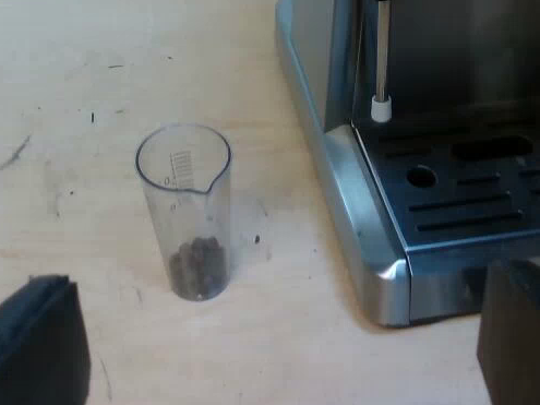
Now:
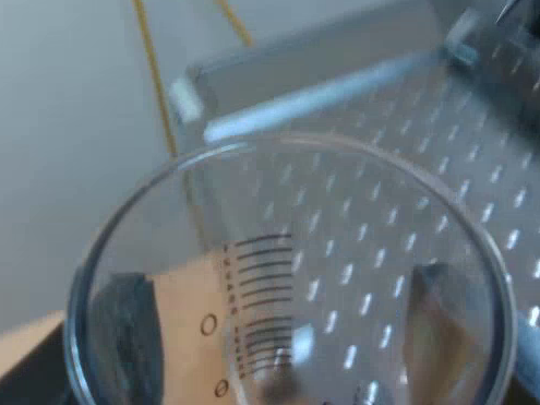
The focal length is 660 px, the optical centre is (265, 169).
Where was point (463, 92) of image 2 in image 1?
out of view
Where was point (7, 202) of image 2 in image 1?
out of view
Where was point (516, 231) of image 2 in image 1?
out of view
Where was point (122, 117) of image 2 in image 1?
out of view
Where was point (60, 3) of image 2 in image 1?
out of view
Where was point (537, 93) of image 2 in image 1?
out of view
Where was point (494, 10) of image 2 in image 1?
out of view
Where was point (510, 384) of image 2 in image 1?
on the gripper
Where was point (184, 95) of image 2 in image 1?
out of view
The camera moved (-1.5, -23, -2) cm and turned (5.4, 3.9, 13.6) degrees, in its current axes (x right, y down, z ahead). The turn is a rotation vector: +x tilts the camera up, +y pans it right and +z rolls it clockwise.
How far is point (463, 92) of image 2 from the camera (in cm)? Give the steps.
Same point in image 1: out of view, so can't triangulate
Depth: about 37.0 cm
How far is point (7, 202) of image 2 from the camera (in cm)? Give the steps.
Same point in image 1: out of view, so can't triangulate
Depth: about 109.2 cm
